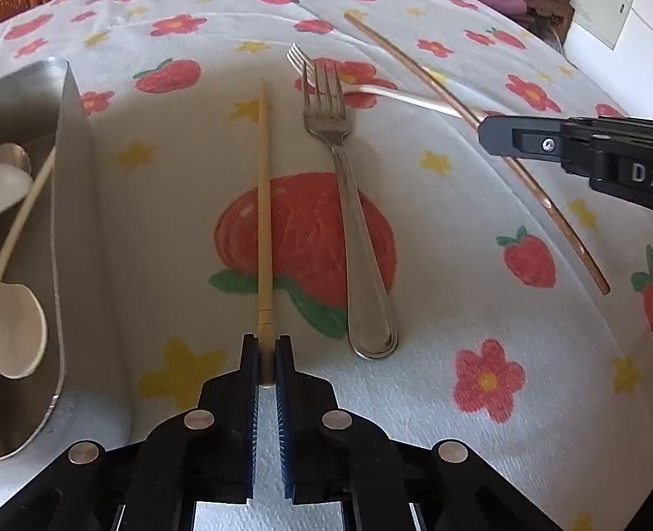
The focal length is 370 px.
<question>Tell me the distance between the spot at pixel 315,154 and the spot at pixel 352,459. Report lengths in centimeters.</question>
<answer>Straight line: 15.7 cm.</answer>
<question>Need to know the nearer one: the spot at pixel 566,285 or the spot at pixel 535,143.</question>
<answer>I'd say the spot at pixel 535,143.</answer>
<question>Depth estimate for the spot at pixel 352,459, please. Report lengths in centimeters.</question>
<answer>It's 6.8 cm away.</answer>
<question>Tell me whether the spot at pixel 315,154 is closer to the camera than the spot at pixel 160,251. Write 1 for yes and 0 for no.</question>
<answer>0</answer>
